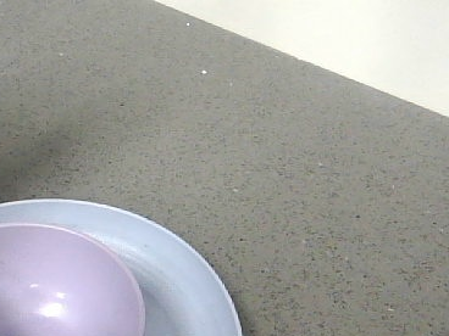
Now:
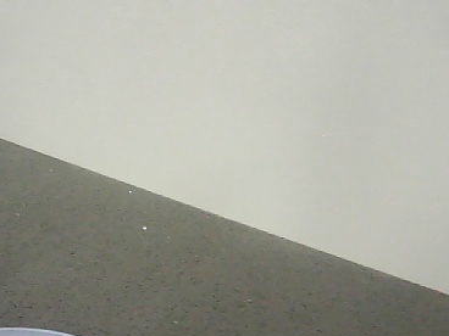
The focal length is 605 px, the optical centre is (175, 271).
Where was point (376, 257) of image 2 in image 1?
out of view
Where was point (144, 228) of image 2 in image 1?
[203, 72]
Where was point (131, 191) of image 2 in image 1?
[189, 24]
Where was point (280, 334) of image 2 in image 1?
[352, 206]
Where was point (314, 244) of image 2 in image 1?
[401, 93]
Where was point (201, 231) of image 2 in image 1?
[269, 77]
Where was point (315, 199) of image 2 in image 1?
[409, 37]
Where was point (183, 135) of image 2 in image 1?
out of view
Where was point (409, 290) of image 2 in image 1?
out of view
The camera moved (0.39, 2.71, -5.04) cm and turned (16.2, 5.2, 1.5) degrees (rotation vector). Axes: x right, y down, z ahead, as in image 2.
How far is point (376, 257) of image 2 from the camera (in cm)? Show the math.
Same point in image 1: out of view, so can't triangulate
Estimated depth ≈ 64.3 cm
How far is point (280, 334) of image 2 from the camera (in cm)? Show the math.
Same point in image 1: (352, 206)
Lens distortion: small
Corrected for the turn = (352, 206) rotated by (-16.2, -5.2, -1.5) degrees = (295, 374)
Parallax in y = 374 − 334 = 40 px
Pixels from centre = 374 − 271 = 103 px
Depth = (focal length × move down − pixels from centre × move ahead) / parallax = (605 × 2.71 − 103 × (-5.04)) / 40 = (1639.55 − (-519.12)) / 40 = 2158.67 / 40 = 54.0 cm
